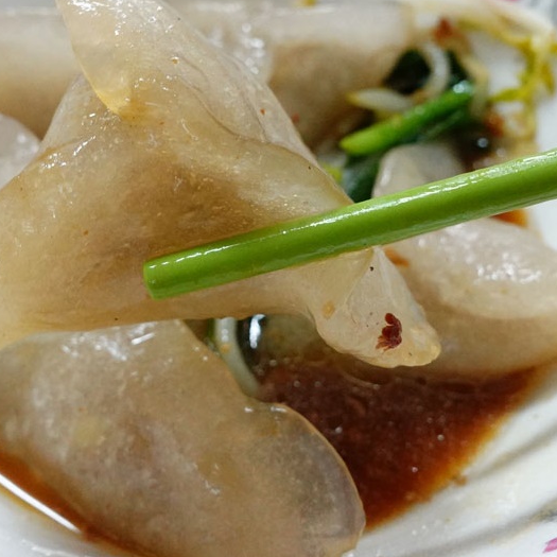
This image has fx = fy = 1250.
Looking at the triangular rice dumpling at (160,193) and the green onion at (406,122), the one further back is the green onion.
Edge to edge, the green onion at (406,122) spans 5 mm.
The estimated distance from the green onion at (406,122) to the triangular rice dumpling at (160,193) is 90 mm.
